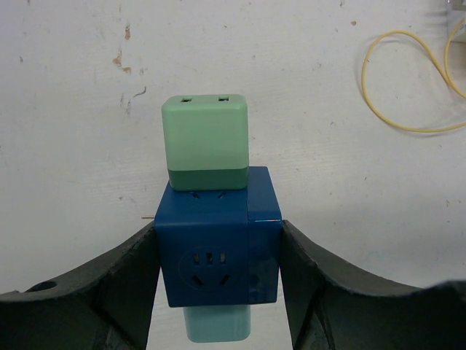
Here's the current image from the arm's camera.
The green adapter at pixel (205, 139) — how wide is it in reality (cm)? Just about 4 cm.
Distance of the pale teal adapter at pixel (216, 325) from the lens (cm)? Maybe 16 cm.
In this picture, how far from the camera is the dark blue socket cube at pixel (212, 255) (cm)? 13 cm, roughly.
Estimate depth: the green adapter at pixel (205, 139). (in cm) About 13 cm.
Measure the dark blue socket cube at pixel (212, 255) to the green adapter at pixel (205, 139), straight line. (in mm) approx 54 mm
